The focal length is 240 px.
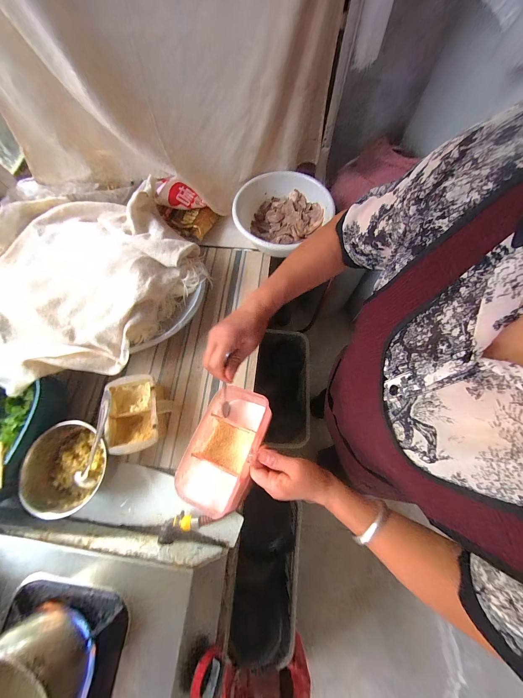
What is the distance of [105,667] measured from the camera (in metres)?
0.325

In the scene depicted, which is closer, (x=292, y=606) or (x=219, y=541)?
(x=219, y=541)

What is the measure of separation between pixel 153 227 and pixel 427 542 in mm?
740

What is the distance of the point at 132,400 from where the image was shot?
520mm

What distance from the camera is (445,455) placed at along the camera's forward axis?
8.20 inches

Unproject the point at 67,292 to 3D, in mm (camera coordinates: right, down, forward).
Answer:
(-422, -124, 524)

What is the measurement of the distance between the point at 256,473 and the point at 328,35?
0.827 meters

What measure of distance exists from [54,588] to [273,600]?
58.4 cm

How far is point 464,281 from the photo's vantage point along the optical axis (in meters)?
0.187

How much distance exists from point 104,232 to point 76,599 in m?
0.680

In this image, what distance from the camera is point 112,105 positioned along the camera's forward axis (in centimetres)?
50.1

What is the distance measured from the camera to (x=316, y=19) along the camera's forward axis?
1.456 feet

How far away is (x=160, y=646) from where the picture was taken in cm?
36.1

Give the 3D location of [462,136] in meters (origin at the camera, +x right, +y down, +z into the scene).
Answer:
(0.175, -0.185, 0.210)

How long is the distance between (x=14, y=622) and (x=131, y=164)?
95.6cm

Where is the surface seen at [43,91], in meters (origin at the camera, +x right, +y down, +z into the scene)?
(-0.471, -0.556, 0.521)

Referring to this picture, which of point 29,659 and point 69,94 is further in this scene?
point 69,94

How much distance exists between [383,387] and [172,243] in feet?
1.661

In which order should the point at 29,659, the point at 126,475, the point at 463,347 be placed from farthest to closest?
the point at 126,475 → the point at 29,659 → the point at 463,347

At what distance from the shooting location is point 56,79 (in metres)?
0.488

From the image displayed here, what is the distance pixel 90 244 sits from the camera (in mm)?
559

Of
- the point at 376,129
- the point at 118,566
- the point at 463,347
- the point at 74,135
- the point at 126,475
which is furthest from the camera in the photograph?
the point at 376,129

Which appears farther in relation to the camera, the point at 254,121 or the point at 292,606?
the point at 292,606
